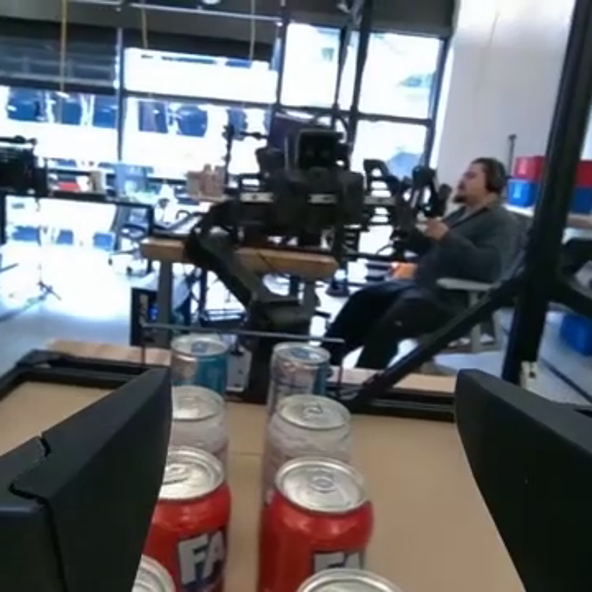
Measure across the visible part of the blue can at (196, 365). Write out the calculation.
Real size ~ 5.0 cm
Endpoints: (171, 365), (227, 365)
Size in the image = 227 - 171 = 56 px
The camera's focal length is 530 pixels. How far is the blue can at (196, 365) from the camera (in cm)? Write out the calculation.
Depth = focal length * real size / size in the image = 530 * 5.0 / 56 = 47.3 cm
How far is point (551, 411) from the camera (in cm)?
8.3
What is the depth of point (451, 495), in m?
0.61
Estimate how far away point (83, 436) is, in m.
0.07
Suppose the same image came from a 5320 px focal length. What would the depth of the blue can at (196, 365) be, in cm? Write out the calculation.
Depth = focal length * real size / size in the image = 5320 * 5.0 / 56 = 475.0 cm
